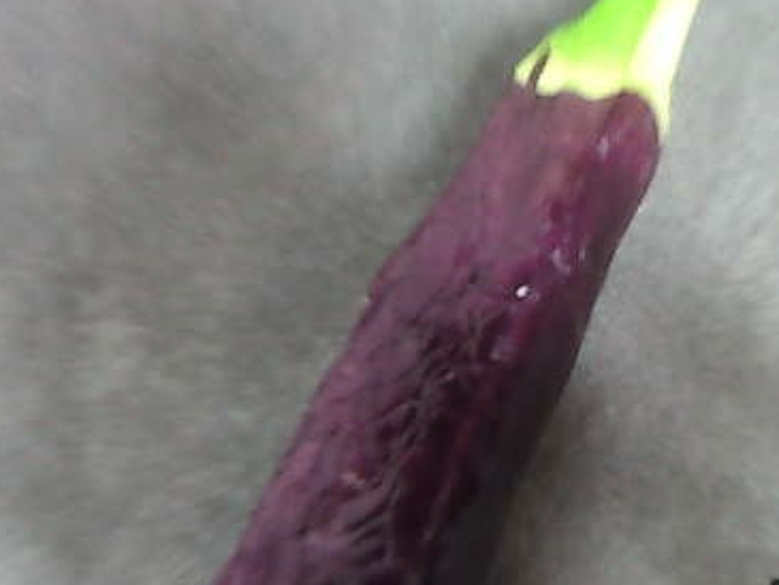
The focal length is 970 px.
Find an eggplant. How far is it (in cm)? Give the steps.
Location: (425, 487)
Endpoints: (317, 388), (518, 472)
Size in the image = √((518 − 317)² + (472 − 388)²) = 218 px
Actual size ≈ 3.7 cm
Depth = focal length × actual size / size in the image = 970 × 3.7 / 218 = 16.5 cm
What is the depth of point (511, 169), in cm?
16.0
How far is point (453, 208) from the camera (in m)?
0.16
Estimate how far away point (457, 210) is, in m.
0.16
